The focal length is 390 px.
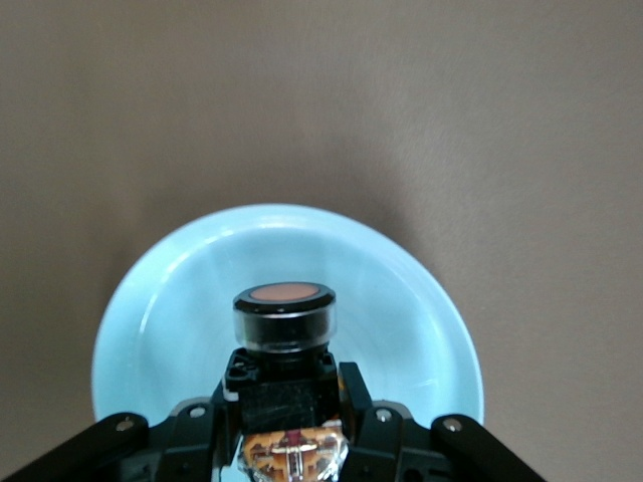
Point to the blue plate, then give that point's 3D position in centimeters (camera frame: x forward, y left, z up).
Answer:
(423,302), at (17.4, -4.5, -2.7)

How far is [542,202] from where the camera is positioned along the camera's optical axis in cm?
17.5

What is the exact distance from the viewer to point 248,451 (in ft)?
0.408

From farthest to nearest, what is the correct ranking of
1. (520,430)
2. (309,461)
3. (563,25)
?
(520,430) > (563,25) > (309,461)

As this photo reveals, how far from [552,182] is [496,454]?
4.94 inches

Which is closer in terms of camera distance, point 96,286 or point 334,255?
point 334,255

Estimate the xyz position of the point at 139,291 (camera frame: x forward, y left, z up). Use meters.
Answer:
(0.185, 0.088, -0.024)

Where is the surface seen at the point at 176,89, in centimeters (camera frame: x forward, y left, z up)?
(18.7, 7.2, 7.4)

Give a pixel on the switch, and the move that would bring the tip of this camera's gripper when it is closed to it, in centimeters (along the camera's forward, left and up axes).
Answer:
[282,346], offset (-3.5, 0.3, 2.5)

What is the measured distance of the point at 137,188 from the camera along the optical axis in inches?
7.68

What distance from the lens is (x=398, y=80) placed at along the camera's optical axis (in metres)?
0.176

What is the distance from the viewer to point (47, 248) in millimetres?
205

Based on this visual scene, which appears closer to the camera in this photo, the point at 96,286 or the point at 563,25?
the point at 563,25

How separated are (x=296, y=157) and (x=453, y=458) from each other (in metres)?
0.137

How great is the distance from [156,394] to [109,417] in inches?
3.67

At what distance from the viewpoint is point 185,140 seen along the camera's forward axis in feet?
0.622

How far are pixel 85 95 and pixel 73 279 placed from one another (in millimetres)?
95

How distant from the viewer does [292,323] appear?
0.128m

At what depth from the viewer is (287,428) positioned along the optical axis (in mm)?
126
